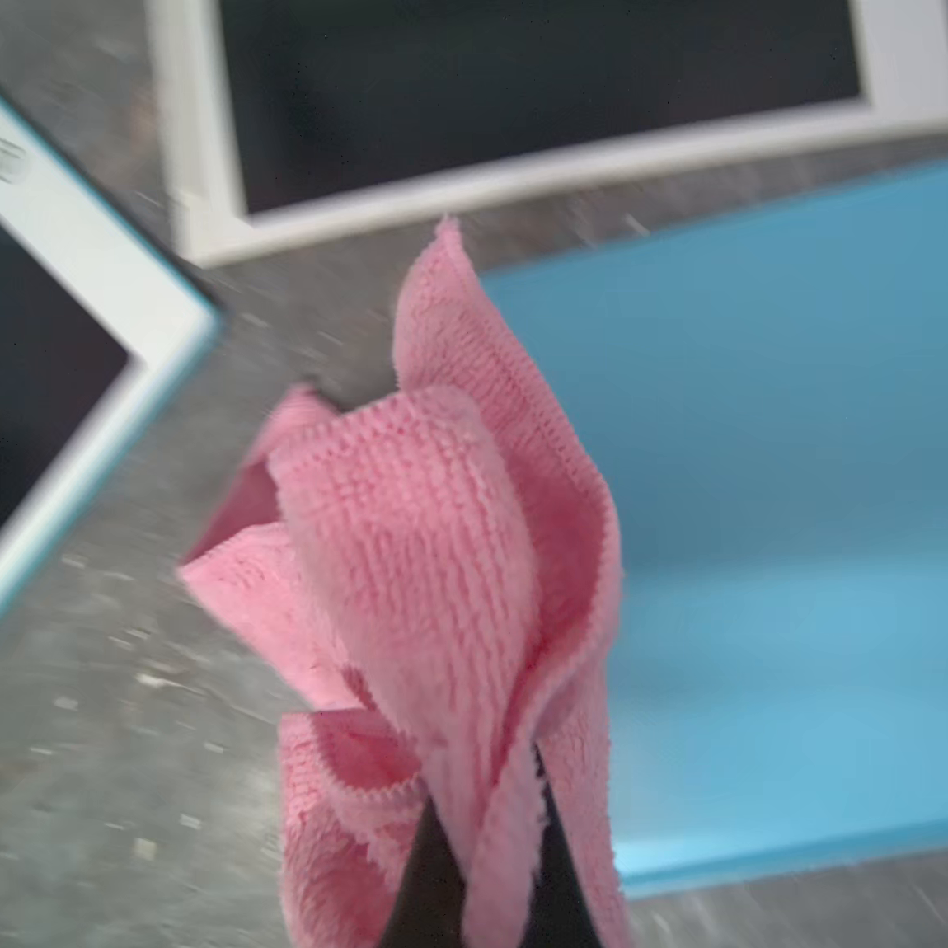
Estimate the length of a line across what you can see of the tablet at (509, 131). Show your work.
Physical size ~ 26.3 cm
Opposite edges: (161, 131), (916, 131)
Size in the image = 916 - 161 = 755 px
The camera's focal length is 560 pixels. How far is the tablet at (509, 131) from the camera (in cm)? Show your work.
Depth = focal length * physical size / size in the image = 560 * 26.3 / 755 = 19.5 cm
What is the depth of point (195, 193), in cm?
20.4
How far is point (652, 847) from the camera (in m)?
0.179
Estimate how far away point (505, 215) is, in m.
0.193
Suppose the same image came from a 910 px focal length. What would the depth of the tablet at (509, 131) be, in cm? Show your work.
Depth = focal length * physical size / size in the image = 910 * 26.3 / 755 = 31.7 cm
